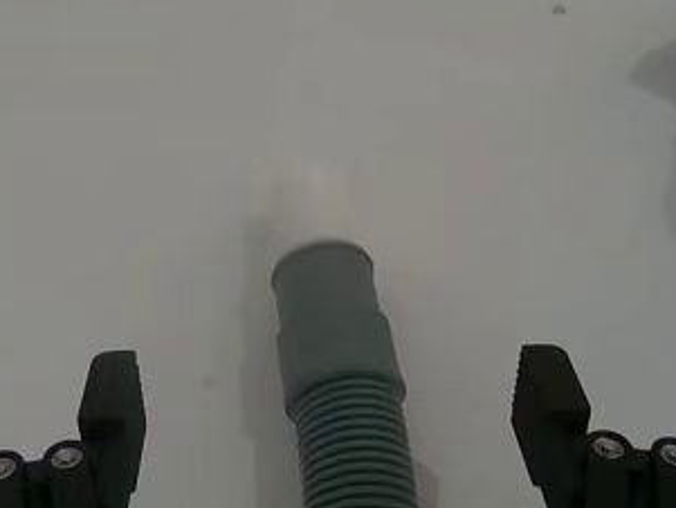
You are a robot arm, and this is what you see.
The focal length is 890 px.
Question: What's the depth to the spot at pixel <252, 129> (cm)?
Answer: 26.1 cm

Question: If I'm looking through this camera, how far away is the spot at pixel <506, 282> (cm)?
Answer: 22.1 cm

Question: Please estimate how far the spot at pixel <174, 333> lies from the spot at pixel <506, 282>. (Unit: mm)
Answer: 84 mm

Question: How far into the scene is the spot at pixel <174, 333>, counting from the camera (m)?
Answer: 0.220 m

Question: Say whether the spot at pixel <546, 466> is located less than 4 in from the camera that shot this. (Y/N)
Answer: N

